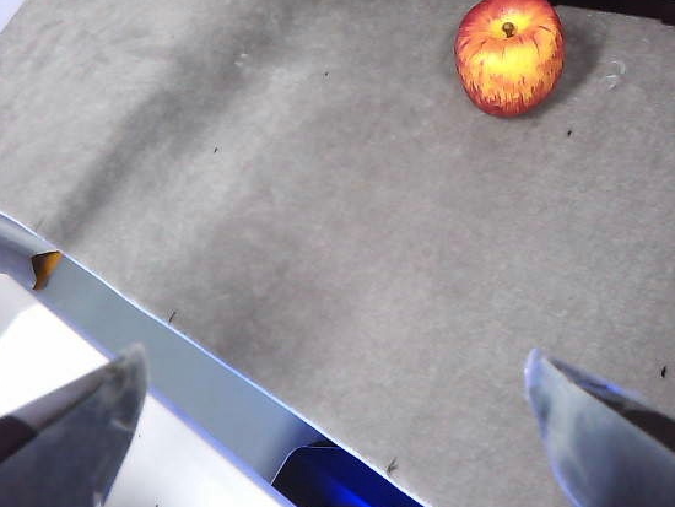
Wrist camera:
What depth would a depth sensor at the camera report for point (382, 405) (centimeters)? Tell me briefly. 35.3 centimetres, roughly.
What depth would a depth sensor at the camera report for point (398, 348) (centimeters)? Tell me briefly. 36.4 centimetres, roughly.
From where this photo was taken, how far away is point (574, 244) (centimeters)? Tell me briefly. Close to 34.3 centimetres.
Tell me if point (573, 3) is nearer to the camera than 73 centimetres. Yes
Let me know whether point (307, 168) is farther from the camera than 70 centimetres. No
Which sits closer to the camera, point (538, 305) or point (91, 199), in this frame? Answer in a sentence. Point (538, 305) is the nearer one.
